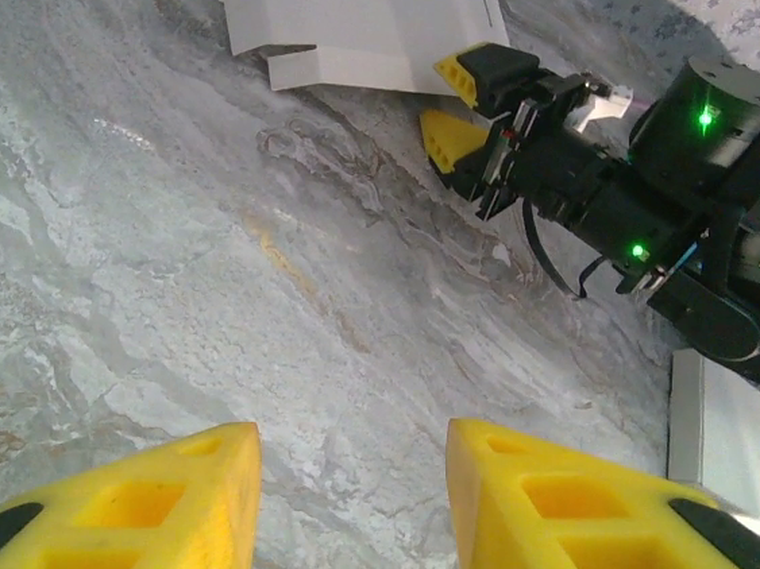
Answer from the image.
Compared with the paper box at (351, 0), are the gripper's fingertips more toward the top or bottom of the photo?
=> The gripper's fingertips are closer to the bottom edge than the paper box at (351, 0).
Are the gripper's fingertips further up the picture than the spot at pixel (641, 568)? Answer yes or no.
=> Yes.
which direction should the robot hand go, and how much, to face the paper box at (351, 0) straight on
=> That's 0.00 metres right and 0.07 metres up.
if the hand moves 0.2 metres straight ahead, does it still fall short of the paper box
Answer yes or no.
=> yes
